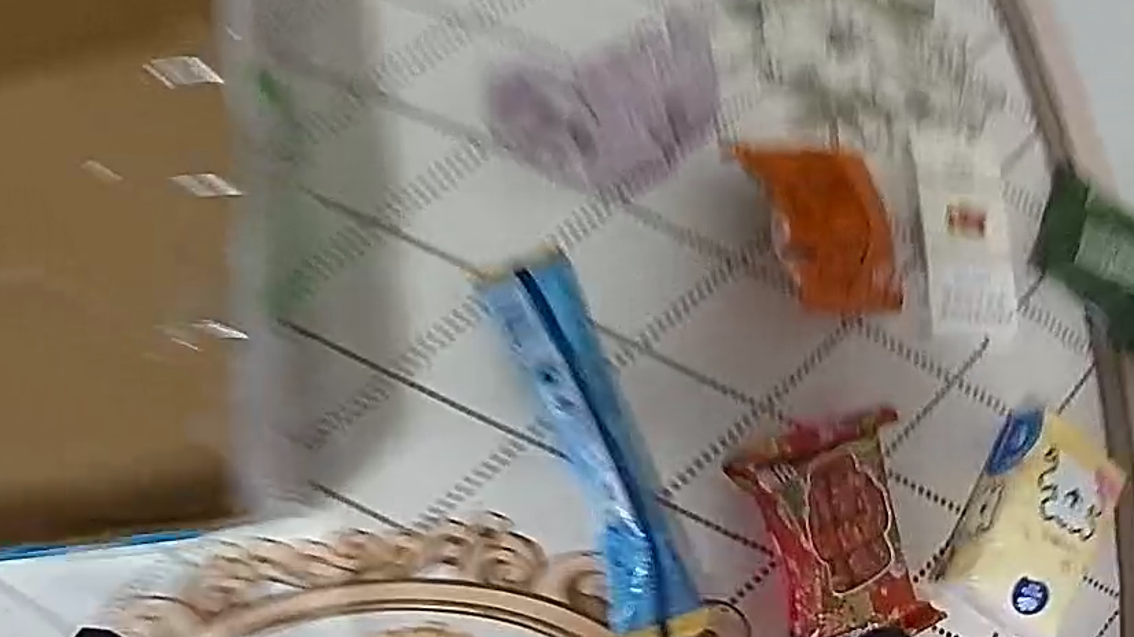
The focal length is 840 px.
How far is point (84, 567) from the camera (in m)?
0.337
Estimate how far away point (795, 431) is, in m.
0.330
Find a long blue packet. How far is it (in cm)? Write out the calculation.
Position in the image: (588, 435)
Opposite edges: (517, 264), (669, 632)
Size in the image = √((669 - 517)² + (632 - 264)²) = 398 px
Physical size ≈ 16.3 cm
Depth = focal length · physical size / size in the image = 840 · 16.3 / 398 = 34.4 cm
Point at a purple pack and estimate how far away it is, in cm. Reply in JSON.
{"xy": [608, 106], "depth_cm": 33.9}
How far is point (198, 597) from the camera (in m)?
0.337
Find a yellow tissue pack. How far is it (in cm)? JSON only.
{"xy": [1041, 525], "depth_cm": 30.6}
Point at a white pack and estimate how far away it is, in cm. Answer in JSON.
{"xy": [965, 229], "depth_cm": 35.9}
